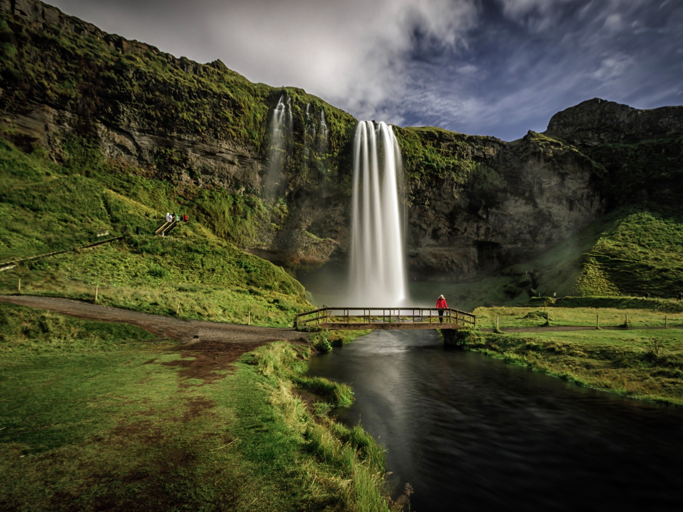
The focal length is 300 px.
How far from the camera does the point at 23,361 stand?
1078 cm

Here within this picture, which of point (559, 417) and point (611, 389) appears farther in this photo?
point (611, 389)

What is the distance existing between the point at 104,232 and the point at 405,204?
44.0 metres

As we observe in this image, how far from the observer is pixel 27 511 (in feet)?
12.3

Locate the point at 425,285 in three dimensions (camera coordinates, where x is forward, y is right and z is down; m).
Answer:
(61.84, 17.00, 5.91)

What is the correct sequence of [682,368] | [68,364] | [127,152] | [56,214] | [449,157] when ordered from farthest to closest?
[449,157], [127,152], [56,214], [682,368], [68,364]

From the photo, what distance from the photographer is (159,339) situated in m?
15.9

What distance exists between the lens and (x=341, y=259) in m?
52.5

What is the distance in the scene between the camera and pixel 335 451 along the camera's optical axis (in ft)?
22.7

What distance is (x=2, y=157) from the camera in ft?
98.6

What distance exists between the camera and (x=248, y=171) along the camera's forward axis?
45602 mm

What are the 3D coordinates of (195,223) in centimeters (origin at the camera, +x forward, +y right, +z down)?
(3857, -1857, -412)

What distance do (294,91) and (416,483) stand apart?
5435 cm

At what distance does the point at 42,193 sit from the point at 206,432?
117 feet

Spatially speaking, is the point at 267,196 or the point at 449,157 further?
the point at 449,157

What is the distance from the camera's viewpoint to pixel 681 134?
204ft

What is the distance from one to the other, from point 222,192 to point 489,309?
41219mm

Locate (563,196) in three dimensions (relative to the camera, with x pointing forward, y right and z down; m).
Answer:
(59.86, 43.50, -11.70)

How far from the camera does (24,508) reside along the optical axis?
3791 millimetres

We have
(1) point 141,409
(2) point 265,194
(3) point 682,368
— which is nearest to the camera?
(1) point 141,409

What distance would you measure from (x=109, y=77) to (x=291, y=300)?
3571 cm

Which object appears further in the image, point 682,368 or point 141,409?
point 682,368

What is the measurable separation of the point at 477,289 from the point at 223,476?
198 ft
